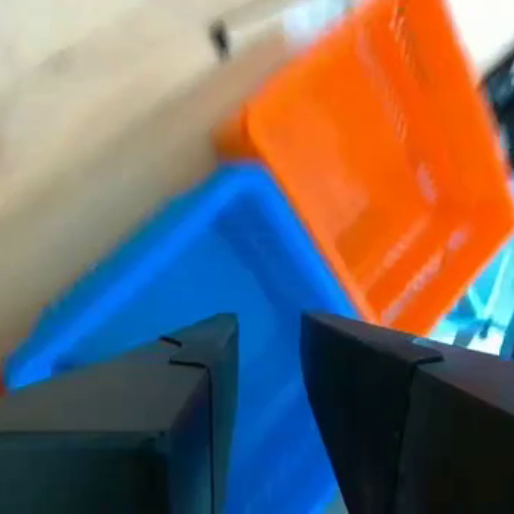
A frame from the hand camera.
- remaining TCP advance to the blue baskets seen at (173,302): 5in
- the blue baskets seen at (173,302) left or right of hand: Left
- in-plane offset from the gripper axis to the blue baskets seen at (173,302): Left by 1in, down by 2in
